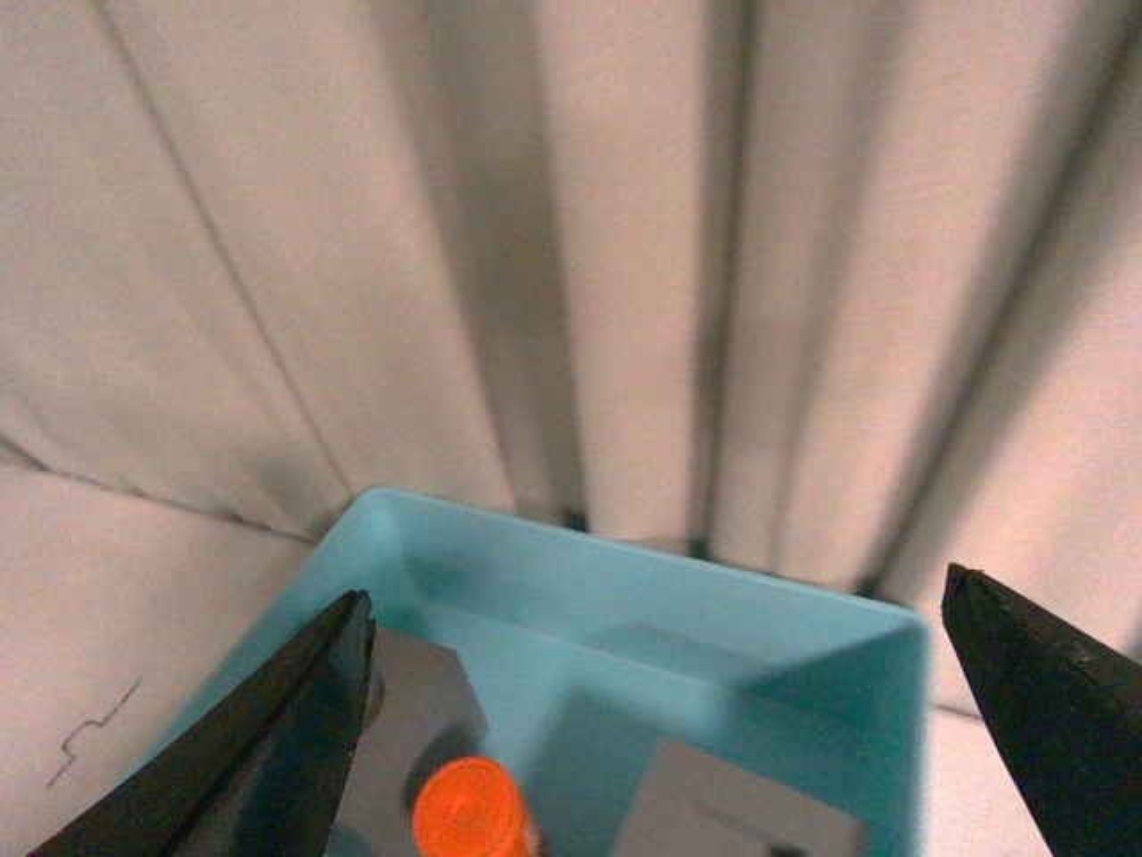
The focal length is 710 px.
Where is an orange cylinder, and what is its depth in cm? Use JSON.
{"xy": [470, 809], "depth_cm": 29.0}
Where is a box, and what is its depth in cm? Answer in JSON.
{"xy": [714, 618], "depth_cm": 35.8}
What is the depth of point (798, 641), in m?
0.342
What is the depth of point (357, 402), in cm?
36.3
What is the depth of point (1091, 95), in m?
0.182
